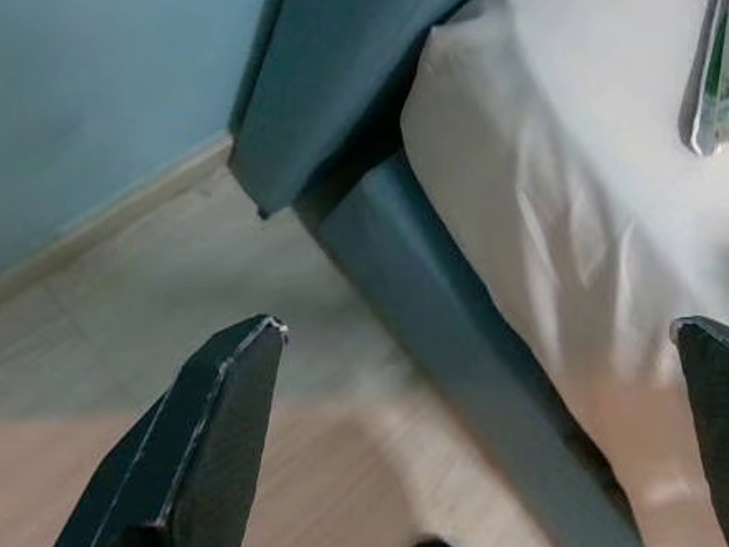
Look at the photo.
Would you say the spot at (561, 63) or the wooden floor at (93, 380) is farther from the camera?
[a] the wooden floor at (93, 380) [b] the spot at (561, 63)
[a]
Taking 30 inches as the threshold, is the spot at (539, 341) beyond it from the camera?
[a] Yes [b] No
[b]
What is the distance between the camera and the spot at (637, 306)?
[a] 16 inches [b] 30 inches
[a]
